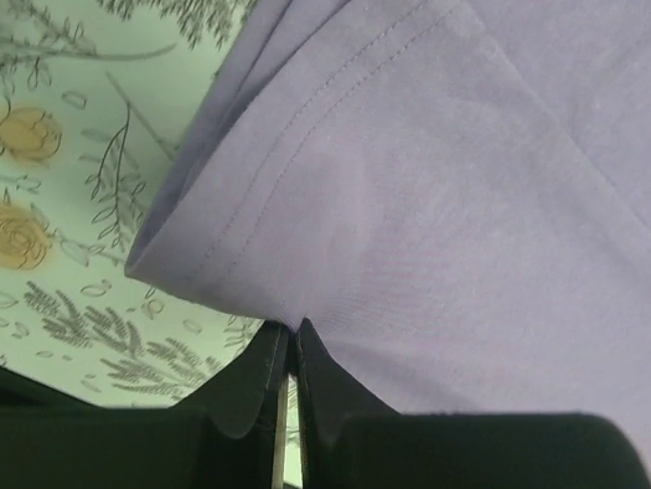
Which of the spot at pixel <19, 35> and the spot at pixel <646, 188> is the camera farther from?

spot at pixel <646, 188>

Depth reading at the spot at pixel <478, 175>? (in metres) Just the number.

0.169

Measure the straight-line distance from the spot at pixel <646, 188> to the spot at pixel <112, 256>. (in metres) Just the number.

0.190

Depth to the spot at pixel <444, 205>, please. (in metres) Just the number.

0.173

How far into the scene is the spot at pixel <557, 262>, counting from the camera? (in metres) Just the number.

0.188

Distance of the spot at pixel <600, 221> from the lens? (in metres) Just the number.

0.181

please estimate depth for the spot at pixel <112, 256>
(in metres) Just the number.

0.171

Between the spot at pixel <444, 205> and the spot at pixel <557, 262>, what's the distance? (in metres) Just the number.

0.052

